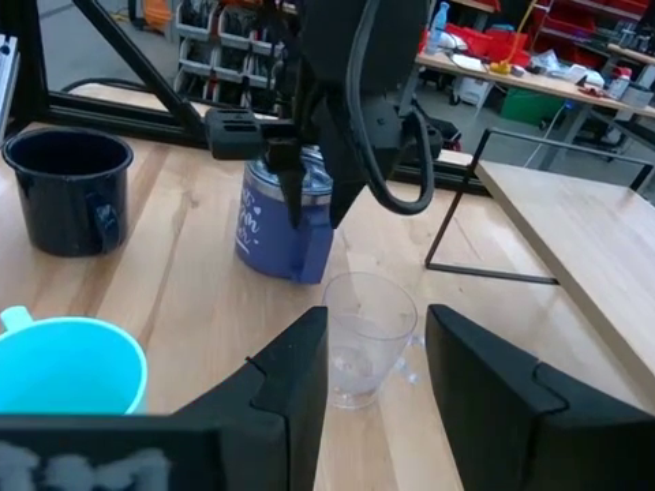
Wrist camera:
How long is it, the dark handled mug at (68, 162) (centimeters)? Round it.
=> 12 cm.
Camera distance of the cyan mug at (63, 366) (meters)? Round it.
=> 0.25 m.
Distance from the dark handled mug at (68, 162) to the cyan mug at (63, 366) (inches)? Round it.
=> 10 in.
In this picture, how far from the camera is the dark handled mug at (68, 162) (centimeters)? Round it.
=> 43 cm.
